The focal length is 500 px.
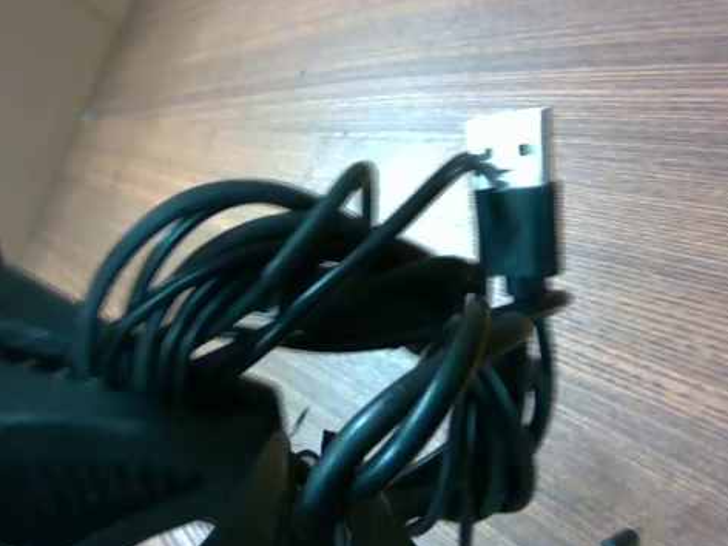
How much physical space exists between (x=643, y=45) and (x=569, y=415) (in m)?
0.184

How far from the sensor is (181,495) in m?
0.094

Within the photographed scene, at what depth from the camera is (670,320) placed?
8.62 inches

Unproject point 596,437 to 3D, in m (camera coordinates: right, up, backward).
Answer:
(0.098, -0.070, -0.221)

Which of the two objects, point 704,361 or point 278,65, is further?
point 278,65

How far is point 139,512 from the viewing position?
3.70 inches

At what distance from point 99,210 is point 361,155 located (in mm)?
439

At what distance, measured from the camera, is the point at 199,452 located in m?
0.091

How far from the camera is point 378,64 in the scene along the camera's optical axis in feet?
1.233

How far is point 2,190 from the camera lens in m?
0.735

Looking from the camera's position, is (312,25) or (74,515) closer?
(74,515)

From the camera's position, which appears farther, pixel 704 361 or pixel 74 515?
pixel 704 361

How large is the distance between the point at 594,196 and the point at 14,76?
839 mm

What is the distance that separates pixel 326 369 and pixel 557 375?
139 mm

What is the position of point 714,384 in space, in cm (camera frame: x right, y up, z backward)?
(13.3, -4.3, -20.4)

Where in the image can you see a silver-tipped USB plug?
[511, 147]

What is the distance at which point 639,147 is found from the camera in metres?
0.247

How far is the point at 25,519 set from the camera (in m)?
0.089
